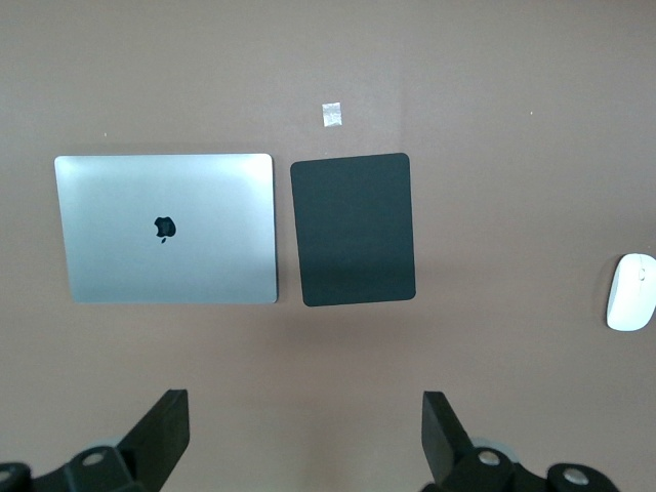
In the camera on the hand, the small white tag at (333,108) is how much up or down from the gripper center line (cm)? Number only. Positive means up. Answer: +21.9
Which side of the fingers is the small white tag at (333,108) on, and how far over (cm)? Number only. Count right as positive. Answer: +1.3
Along the approach direction, how far is the small white tag at (333,108) past the fingertips (cm)? Number only. Answer: 38.7
